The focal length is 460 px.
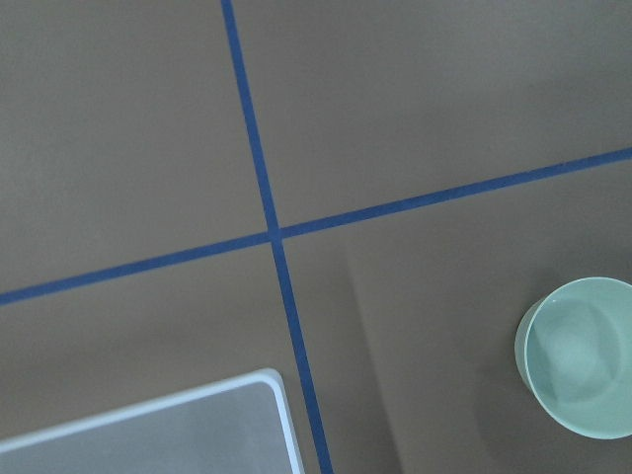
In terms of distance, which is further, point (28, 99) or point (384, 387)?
point (28, 99)

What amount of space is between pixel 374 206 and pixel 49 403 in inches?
12.67

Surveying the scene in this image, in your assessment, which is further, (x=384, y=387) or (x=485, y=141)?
(x=485, y=141)

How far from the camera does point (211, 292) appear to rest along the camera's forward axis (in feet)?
1.299

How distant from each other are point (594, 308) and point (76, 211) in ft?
1.500

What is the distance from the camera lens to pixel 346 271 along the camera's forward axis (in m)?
0.399

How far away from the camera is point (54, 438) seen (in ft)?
1.243

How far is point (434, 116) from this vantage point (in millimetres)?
417

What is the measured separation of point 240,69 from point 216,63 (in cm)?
2.3

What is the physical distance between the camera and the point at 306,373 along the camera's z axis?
38.7cm

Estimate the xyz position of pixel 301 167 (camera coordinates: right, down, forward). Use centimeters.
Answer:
(-1.3, -6.5, 41.1)

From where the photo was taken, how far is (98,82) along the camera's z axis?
1.378 ft

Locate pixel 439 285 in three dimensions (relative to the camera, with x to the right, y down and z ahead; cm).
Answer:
(10.7, 4.0, 39.8)

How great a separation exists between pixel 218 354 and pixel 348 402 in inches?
4.57

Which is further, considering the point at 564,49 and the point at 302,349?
the point at 564,49

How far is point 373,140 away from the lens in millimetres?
414

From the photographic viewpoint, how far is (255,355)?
38.9cm

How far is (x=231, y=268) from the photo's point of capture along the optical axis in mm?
399

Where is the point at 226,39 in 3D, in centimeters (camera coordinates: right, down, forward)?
(-8.3, -18.6, 42.6)

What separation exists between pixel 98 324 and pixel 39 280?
65 mm

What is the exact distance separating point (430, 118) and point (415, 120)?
0.014 metres
